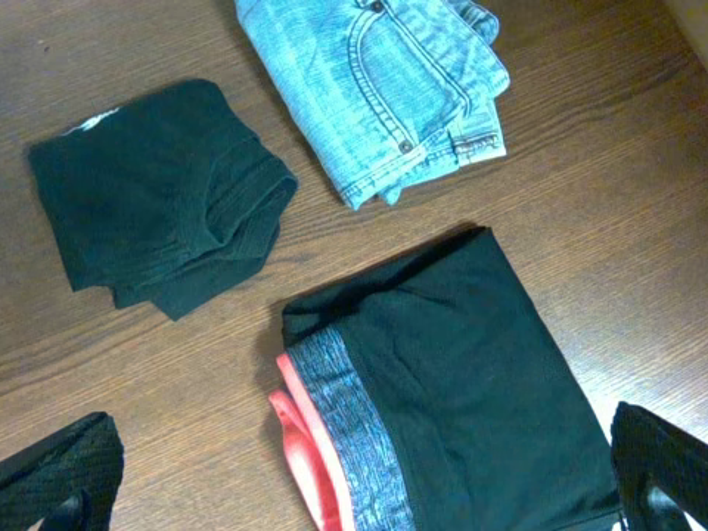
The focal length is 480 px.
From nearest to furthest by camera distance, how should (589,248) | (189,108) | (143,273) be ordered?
1. (143,273)
2. (189,108)
3. (589,248)

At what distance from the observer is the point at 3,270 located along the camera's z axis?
350mm

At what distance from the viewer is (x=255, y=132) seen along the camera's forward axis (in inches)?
14.95

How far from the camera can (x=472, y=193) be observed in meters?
0.380

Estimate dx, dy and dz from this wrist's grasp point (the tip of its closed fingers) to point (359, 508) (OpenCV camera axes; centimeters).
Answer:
(0.5, 11.3, 19.5)

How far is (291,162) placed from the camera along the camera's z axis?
377 millimetres

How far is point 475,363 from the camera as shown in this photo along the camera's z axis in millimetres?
338

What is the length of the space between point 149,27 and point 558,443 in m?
0.450

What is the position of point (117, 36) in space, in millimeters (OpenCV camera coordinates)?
(-195, -189, 387)

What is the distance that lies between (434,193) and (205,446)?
0.831ft

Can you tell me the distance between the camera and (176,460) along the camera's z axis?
1.097 ft

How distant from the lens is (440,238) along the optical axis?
14.67 inches

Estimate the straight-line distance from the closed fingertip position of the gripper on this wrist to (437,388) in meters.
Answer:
0.247

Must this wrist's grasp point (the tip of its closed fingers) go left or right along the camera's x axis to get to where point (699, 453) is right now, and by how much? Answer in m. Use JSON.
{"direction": "right", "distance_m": 0.052}

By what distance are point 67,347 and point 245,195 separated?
0.562 feet

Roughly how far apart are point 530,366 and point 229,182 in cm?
25.1

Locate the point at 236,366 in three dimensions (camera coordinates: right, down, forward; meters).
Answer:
(-0.086, 0.074, 0.348)

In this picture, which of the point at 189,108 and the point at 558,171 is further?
the point at 558,171

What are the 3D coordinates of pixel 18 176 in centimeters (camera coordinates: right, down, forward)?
(-25.9, -6.9, 36.2)

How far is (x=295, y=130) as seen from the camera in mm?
381

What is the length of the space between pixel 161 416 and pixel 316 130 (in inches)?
9.21

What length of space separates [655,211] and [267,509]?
14.75 inches

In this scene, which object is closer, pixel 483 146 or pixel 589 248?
pixel 483 146

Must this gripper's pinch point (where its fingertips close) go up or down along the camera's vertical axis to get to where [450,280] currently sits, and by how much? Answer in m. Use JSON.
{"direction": "up", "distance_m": 0.023}

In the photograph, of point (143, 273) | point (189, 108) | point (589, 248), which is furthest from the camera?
point (589, 248)

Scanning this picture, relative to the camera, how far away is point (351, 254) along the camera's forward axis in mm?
366

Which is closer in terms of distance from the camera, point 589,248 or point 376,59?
point 376,59
